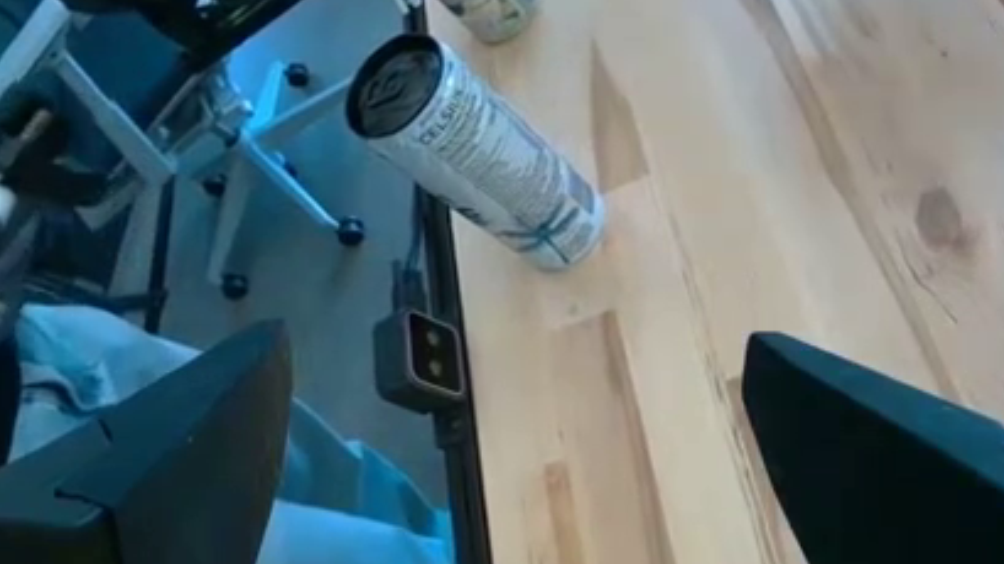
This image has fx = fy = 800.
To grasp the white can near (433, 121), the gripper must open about 2.1 inches.
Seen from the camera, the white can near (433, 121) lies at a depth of 13.6 inches.
